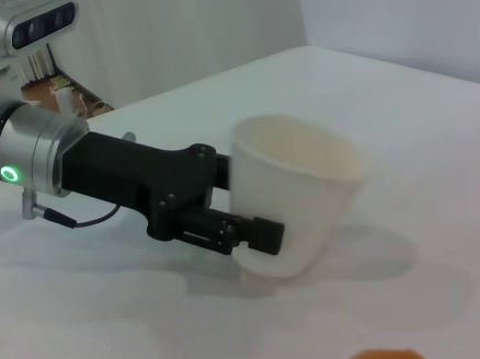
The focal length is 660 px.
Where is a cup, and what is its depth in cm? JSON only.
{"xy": [298, 174], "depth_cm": 36.3}
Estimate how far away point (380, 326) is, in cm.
36.2
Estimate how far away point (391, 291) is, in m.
0.386
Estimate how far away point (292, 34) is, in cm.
132.5
